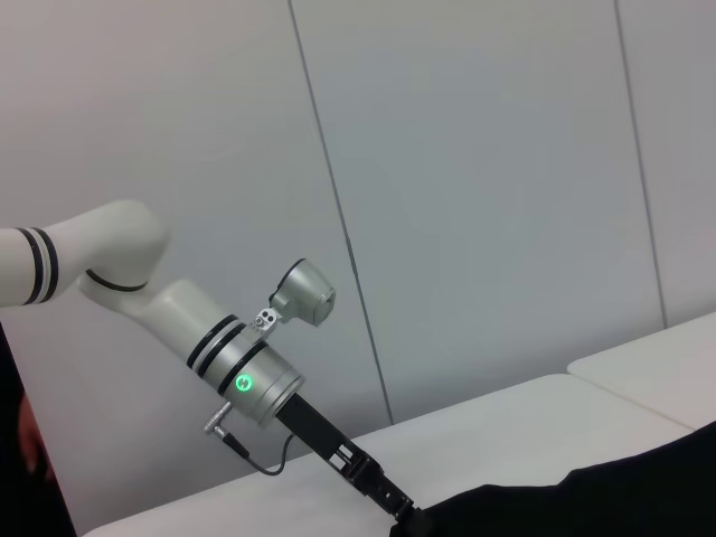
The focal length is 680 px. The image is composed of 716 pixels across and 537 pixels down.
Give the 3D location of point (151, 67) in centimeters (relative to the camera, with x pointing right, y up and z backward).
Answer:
(-24.1, 23.1, -77.6)

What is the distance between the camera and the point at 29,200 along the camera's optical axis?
78.1cm

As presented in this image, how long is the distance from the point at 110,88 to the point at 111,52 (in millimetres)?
40

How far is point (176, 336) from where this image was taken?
55.0cm

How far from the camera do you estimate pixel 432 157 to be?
2.807ft

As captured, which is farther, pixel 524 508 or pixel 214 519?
pixel 214 519

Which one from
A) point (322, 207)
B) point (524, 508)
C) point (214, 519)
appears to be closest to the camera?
point (524, 508)

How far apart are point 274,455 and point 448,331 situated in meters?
0.28

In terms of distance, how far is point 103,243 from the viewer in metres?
0.52

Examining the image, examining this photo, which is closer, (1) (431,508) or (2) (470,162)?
(1) (431,508)

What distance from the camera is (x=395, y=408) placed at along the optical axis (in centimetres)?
91.6

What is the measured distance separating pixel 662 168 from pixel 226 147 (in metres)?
0.57

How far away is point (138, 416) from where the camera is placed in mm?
844

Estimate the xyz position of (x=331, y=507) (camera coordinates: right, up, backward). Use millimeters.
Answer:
(-32, -232, -668)

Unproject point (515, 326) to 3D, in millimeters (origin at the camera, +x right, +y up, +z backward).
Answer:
(205, -75, -921)

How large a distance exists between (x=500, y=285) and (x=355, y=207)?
22.4 cm

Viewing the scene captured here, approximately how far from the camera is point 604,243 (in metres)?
0.92

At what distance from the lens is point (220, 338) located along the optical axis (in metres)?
0.55

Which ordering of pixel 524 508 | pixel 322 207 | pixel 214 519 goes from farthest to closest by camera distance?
1. pixel 322 207
2. pixel 214 519
3. pixel 524 508

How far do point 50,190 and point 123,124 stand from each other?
11.2 cm

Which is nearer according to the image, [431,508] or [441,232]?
[431,508]

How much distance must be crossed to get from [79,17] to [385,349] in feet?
1.75

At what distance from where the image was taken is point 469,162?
2.838 feet
